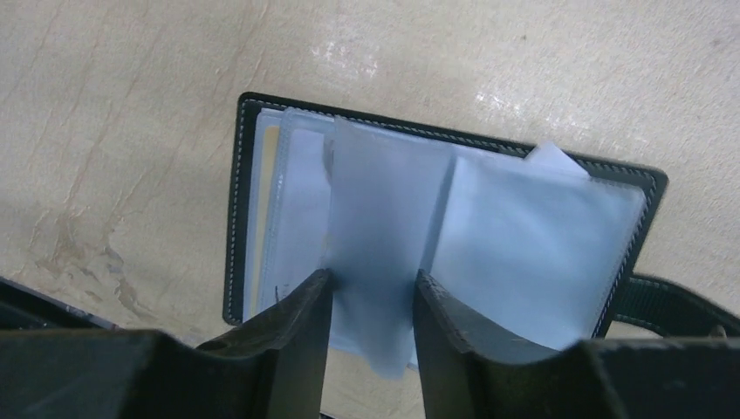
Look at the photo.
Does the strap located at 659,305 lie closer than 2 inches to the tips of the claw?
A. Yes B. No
B
